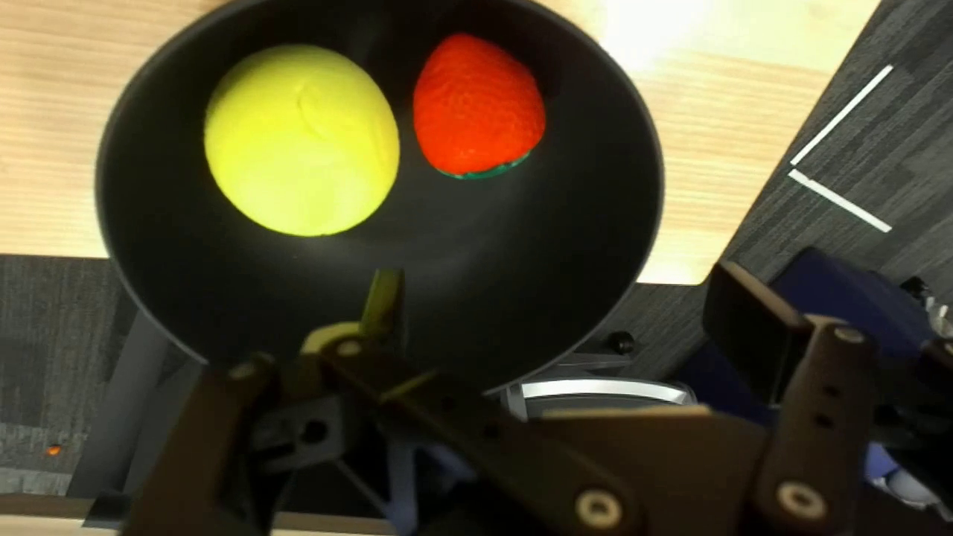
1. pos of the yellow ball relative to cam, x forward, y left, z up, in cm
(14.5, 4.7, 3.4)
